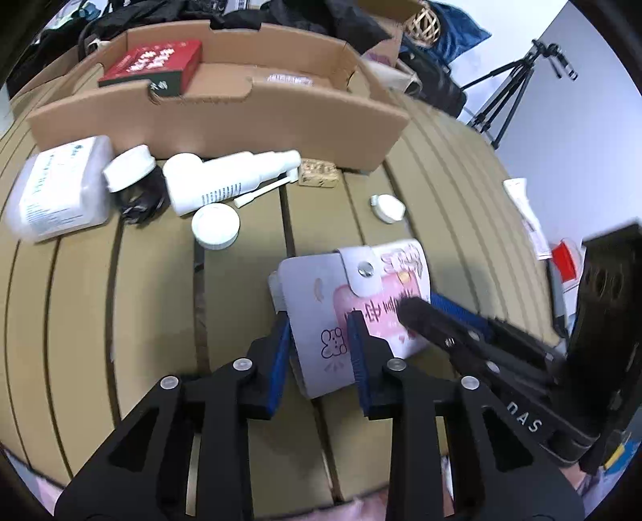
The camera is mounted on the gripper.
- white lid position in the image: (x=133, y=176)
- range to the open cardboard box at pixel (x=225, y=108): 0.130 m.
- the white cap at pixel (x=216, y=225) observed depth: 0.139 m.
